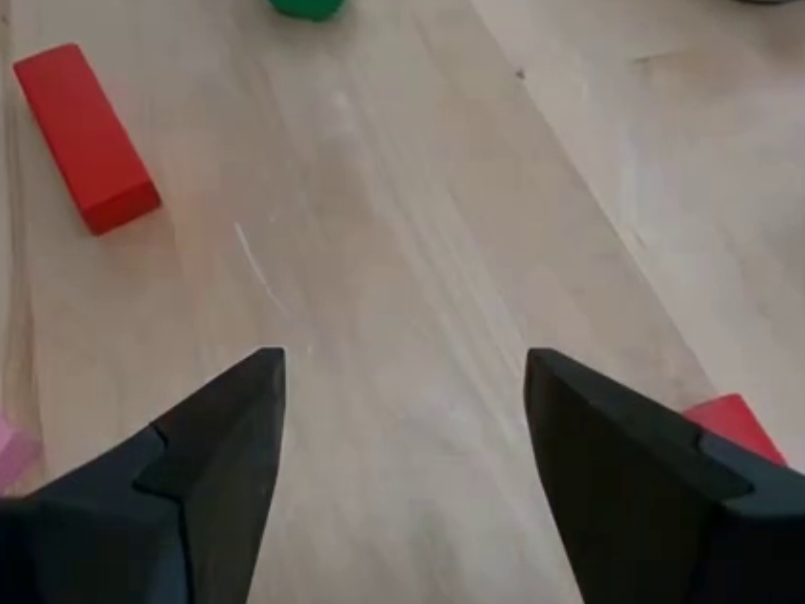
[request] If you covered the half of the photo that doesn't show the red block at x=110, y=185, which half would stay visible, right or left?
[reply] left
[request] Suppose a sheet of paper hides the photo's left half. Would most of the red block at x=110, y=185 be hidden?
[reply] yes
